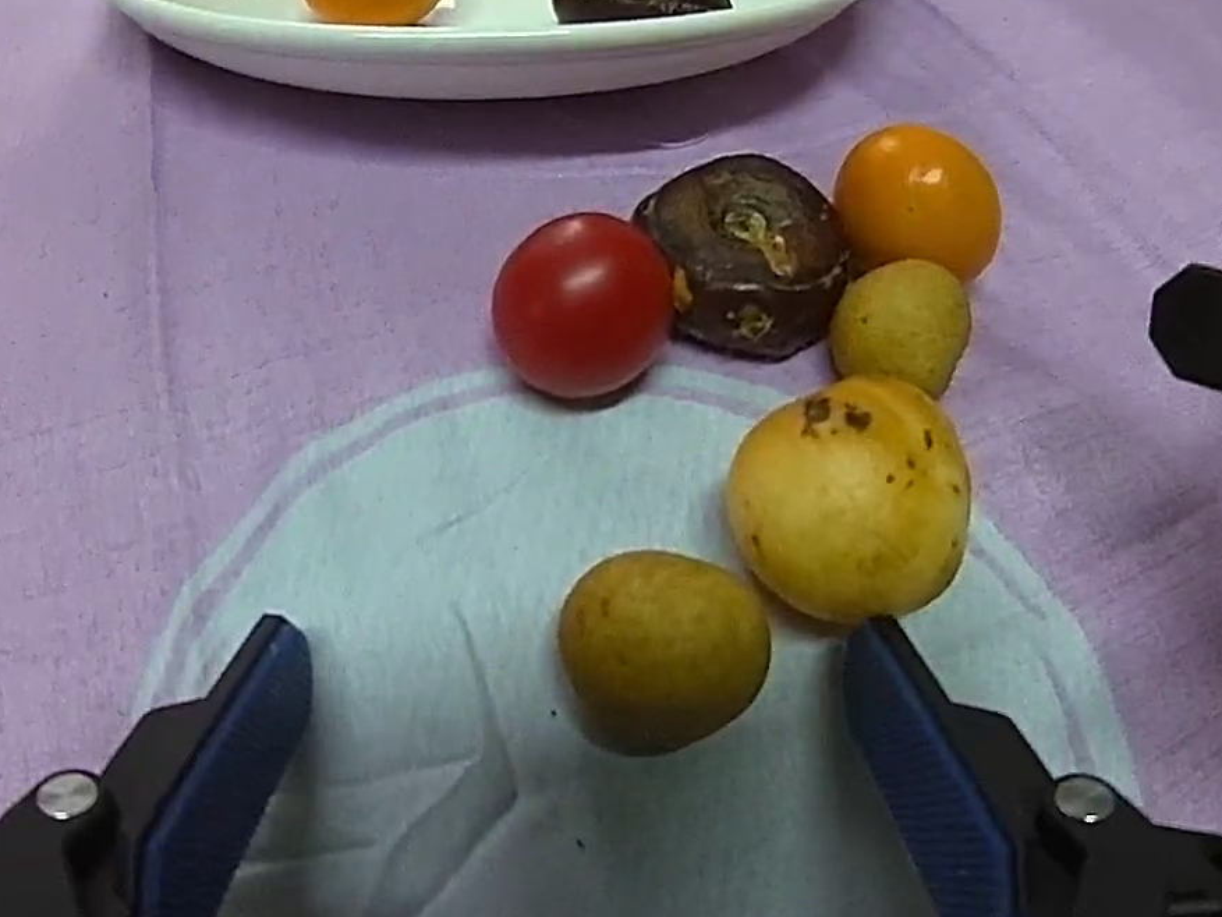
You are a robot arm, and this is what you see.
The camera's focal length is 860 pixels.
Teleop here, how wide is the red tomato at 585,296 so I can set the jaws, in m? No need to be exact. about 0.03 meters
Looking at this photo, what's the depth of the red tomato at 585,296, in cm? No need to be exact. about 13 centimeters
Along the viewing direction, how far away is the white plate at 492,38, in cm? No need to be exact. about 15 centimeters
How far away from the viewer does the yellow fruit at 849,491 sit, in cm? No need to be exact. about 11 centimeters
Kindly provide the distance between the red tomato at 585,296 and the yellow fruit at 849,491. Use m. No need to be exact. about 0.05 meters
